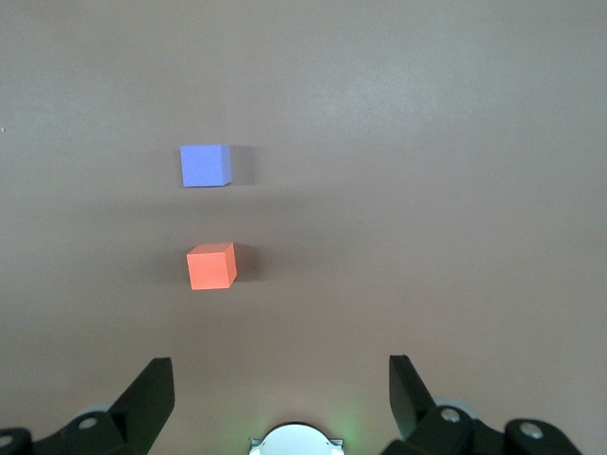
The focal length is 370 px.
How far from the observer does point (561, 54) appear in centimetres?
54.8

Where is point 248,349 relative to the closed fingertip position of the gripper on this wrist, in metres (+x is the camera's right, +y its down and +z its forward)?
(-0.097, 0.165, 0.521)

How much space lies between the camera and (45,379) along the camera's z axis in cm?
71.0

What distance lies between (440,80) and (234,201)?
1.244 feet

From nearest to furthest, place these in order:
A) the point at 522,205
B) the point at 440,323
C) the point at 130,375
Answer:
the point at 522,205, the point at 440,323, the point at 130,375

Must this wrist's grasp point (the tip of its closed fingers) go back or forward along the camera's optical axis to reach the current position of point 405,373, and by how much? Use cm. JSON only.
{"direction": "back", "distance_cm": 3.4}

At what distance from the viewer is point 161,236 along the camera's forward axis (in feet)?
2.089

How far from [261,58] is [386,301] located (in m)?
0.456

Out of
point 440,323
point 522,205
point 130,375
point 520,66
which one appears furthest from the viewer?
point 130,375

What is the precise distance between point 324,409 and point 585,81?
0.715m

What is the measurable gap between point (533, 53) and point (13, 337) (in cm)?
102.4

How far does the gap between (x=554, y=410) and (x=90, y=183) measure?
0.944m

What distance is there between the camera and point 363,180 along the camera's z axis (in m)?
0.604

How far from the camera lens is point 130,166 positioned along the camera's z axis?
60.9 cm

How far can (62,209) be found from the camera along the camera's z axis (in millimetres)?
630

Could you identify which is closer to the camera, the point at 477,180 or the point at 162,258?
the point at 477,180

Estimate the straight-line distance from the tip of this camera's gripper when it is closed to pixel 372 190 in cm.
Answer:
47.5

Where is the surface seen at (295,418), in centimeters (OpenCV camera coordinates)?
(-2.1, 37.3, 71.7)

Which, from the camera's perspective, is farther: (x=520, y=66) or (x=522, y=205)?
(x=522, y=205)

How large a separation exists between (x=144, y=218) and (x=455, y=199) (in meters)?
0.527

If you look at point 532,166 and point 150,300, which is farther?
point 150,300

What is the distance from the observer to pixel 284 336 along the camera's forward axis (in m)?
0.676

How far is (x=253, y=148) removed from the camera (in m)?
0.596

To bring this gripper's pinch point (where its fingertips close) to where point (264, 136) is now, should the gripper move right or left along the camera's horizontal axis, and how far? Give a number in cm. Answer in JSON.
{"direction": "left", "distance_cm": 5.6}

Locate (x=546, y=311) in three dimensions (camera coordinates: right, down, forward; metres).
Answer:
(0.429, 0.147, 0.647)

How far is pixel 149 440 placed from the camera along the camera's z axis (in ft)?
0.408

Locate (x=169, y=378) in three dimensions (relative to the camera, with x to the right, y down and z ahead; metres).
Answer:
(-0.054, 0.060, 0.145)
